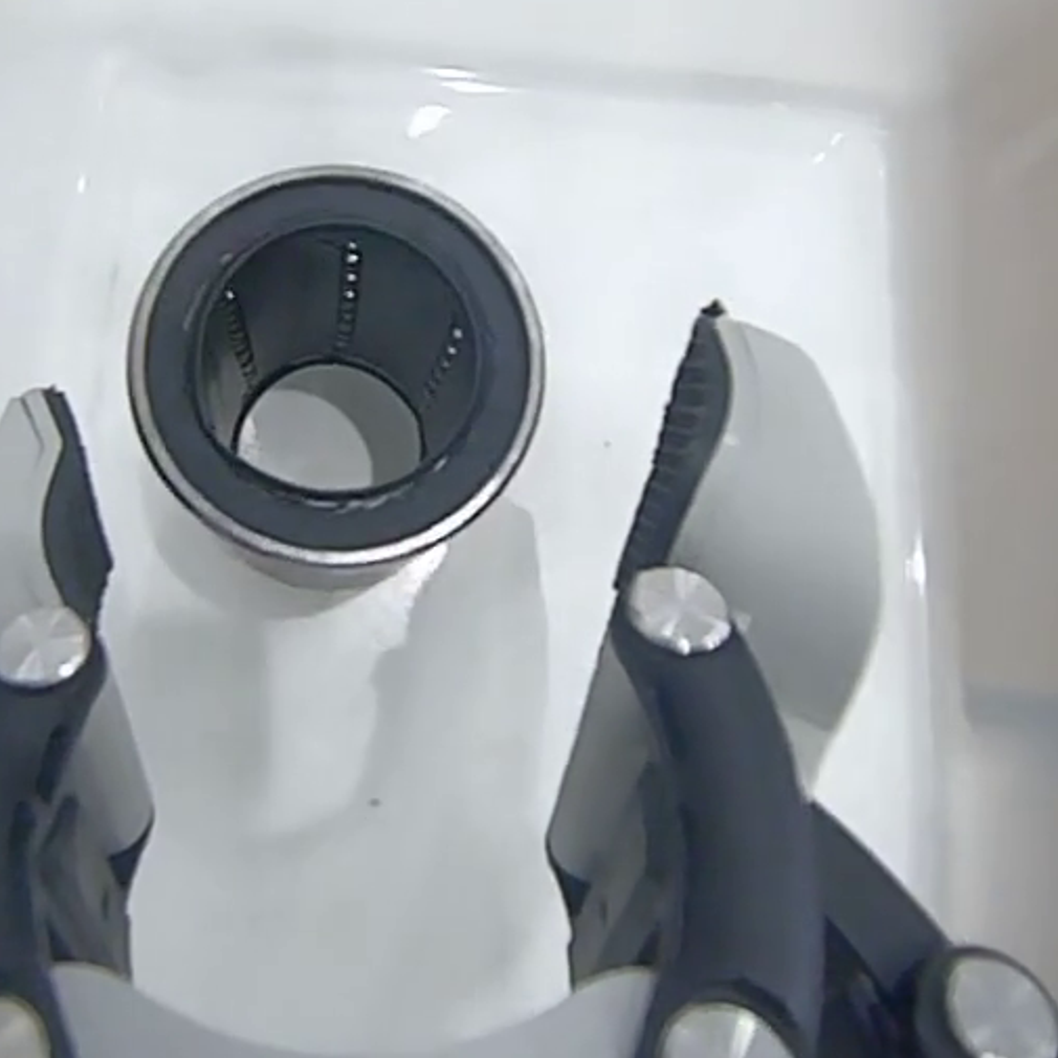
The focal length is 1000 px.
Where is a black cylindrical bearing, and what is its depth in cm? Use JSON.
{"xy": [363, 271], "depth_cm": 14.0}
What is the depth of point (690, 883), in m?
0.068
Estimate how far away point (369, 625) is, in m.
0.186
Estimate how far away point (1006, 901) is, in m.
0.168
